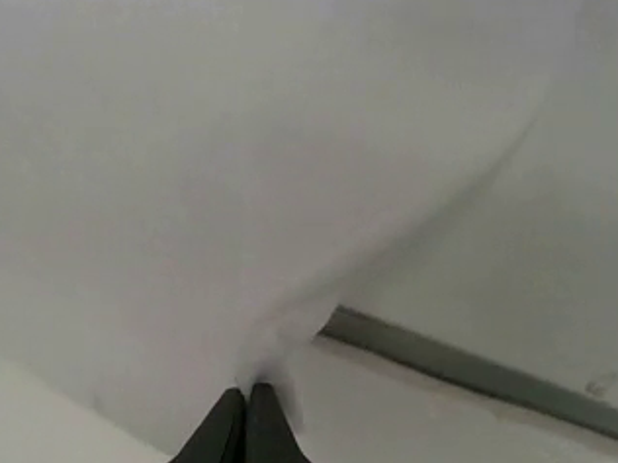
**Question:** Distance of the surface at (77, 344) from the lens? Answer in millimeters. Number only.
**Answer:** 250

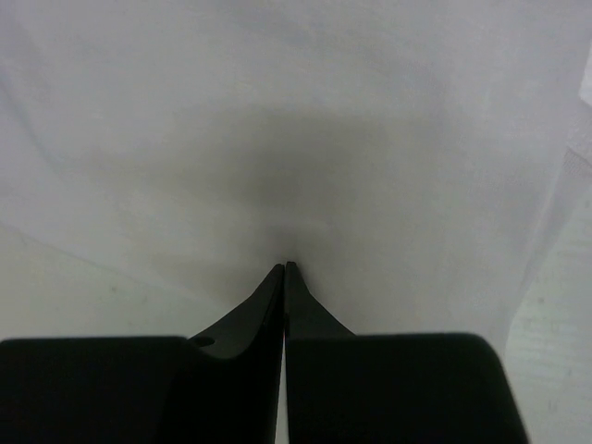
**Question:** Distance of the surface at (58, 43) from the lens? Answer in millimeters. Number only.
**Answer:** 152

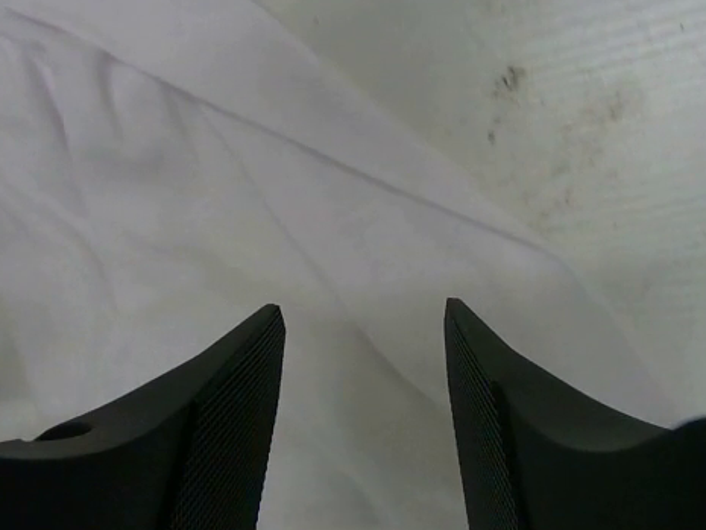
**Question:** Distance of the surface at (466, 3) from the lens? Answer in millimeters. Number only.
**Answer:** 185

